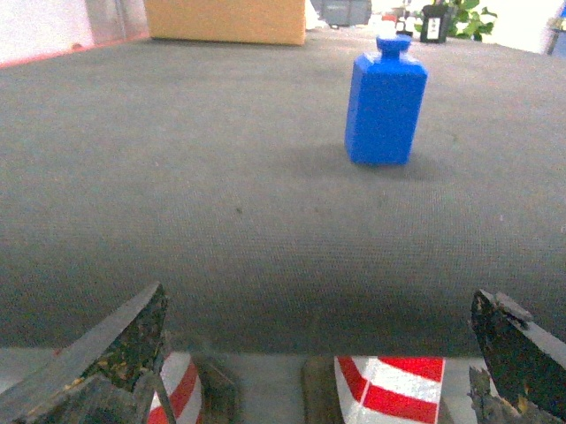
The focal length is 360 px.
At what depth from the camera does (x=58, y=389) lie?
0.06m

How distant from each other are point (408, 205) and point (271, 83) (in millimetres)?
384

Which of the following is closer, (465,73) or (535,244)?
(535,244)

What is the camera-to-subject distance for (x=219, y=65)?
67.0 cm

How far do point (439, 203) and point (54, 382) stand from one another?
221mm

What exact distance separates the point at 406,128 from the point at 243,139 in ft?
0.46

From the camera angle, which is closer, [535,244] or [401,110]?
[535,244]

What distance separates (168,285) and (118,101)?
0.32 m

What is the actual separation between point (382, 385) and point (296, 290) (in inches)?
24.12

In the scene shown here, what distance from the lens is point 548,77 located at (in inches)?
27.91

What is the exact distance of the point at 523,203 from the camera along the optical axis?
23.4 cm

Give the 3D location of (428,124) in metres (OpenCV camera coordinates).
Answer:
(0.146, -0.103, 0.378)

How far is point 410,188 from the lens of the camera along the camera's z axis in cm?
24.7

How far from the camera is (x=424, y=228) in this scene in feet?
0.68

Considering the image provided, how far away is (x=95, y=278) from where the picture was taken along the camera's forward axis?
19.1cm

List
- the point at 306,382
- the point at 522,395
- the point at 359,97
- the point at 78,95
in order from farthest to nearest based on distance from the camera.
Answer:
the point at 306,382, the point at 78,95, the point at 359,97, the point at 522,395

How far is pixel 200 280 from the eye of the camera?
0.19 metres

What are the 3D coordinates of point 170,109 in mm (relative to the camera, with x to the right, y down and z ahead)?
(-134, -126, 399)

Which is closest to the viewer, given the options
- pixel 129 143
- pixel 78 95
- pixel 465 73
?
pixel 129 143

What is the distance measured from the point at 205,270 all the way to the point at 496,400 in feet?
0.47

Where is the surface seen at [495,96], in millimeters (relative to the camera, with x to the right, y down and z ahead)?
(298, -181, 515)

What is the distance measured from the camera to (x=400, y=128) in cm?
26.4

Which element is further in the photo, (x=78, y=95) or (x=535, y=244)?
(x=78, y=95)
